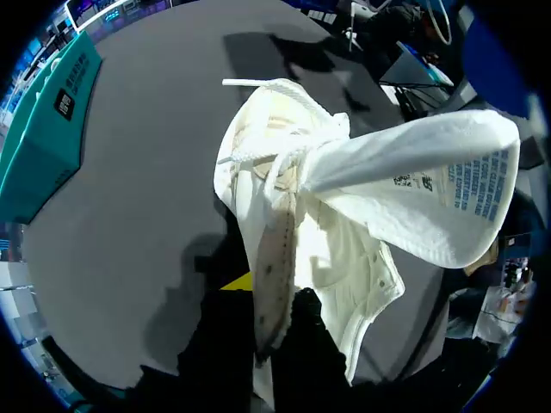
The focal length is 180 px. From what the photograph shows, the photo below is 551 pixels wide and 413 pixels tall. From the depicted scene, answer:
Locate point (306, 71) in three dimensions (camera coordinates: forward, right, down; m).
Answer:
(0.251, 0.063, -0.235)

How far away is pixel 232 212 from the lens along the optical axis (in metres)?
0.193

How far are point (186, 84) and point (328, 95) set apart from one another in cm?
22.8

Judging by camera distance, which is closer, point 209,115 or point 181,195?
point 181,195

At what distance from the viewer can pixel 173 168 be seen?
195 millimetres

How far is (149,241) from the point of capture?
0.584ft

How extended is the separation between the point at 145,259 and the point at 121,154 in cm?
14.9

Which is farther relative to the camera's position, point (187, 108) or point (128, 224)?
point (187, 108)

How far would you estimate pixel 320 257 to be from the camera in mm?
176

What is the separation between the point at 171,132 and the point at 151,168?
0.175 feet

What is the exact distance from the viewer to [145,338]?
0.153 meters

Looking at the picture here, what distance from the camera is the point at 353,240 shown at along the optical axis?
0.170m

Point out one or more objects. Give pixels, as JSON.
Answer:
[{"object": "white tongue", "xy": [430, 185]}]

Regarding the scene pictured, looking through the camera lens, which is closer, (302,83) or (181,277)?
(181,277)

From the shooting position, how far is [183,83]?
0.215 m

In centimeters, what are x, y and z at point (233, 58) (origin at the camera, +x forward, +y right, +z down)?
(23.6, -6.3, -25.9)

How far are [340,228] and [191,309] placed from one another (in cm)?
18.9

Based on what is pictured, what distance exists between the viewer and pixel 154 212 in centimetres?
18.4
